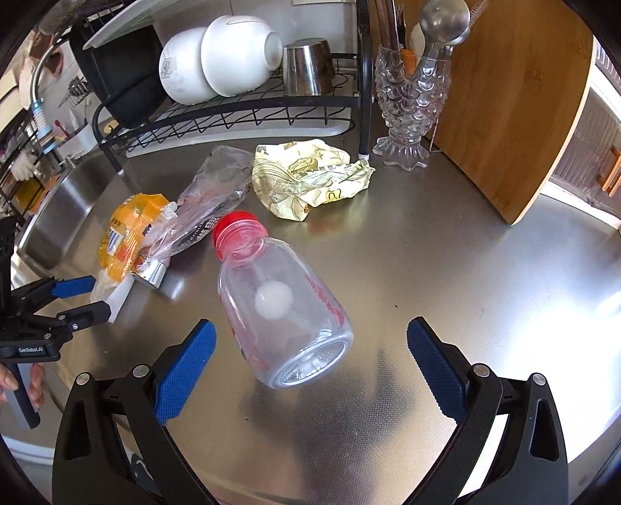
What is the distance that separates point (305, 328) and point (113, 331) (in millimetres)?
200

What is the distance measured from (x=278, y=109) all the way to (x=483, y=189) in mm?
259

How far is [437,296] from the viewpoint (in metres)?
0.16

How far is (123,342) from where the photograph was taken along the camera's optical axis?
6.23 inches

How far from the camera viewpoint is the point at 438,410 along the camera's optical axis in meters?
0.12

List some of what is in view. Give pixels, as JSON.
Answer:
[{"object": "clear bottle", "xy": [283, 306]}]

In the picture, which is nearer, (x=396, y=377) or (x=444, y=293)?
(x=396, y=377)

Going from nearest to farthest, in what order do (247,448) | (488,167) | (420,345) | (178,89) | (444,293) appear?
(420,345)
(247,448)
(444,293)
(488,167)
(178,89)

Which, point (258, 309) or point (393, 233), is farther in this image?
point (393, 233)

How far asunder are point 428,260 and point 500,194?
0.12 m

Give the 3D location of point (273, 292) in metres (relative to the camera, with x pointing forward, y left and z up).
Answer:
(0.116, 0.018, -0.018)

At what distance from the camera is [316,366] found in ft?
0.38

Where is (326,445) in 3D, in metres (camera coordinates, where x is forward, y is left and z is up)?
(0.115, -0.010, -0.119)

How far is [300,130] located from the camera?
24.1 cm

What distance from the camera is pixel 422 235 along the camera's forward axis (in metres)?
0.19

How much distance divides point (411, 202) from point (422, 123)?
3.26 inches

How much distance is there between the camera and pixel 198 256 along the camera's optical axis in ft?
0.65

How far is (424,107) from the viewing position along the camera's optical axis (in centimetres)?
17.0
